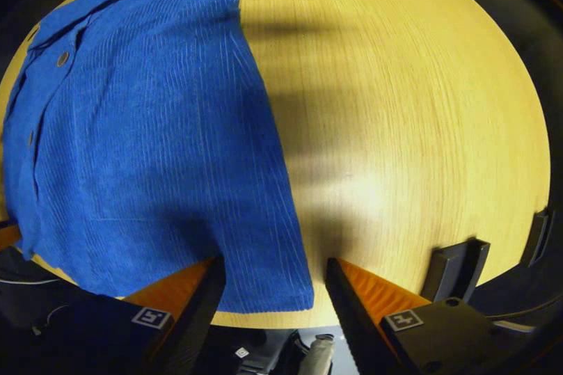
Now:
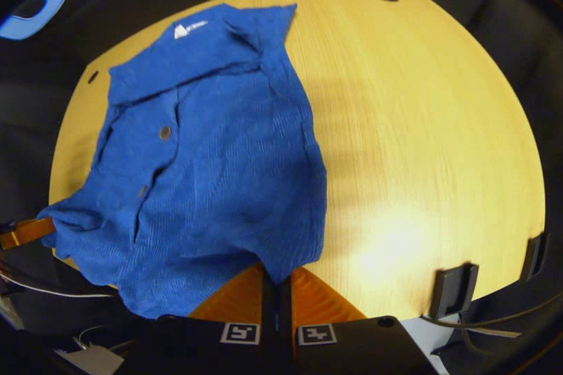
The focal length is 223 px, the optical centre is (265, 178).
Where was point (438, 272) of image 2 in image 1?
[434, 250]
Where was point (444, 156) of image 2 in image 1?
[440, 77]
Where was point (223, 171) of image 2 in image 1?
[107, 91]
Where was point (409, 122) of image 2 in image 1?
[387, 27]
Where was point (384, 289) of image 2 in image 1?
hidden
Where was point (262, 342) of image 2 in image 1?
on the gripper
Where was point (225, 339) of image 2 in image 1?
on the gripper
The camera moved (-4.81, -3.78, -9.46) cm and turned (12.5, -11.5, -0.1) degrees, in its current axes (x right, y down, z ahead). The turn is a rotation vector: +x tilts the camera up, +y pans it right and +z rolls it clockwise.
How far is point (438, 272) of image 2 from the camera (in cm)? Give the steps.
Same point in image 1: (434, 250)
Lens distortion: too large to triangulate
Estimated depth: about 17.8 cm
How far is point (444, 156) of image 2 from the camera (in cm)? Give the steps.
Same point in image 1: (440, 77)
Lens distortion: too large to triangulate
Estimated depth: about 20.3 cm
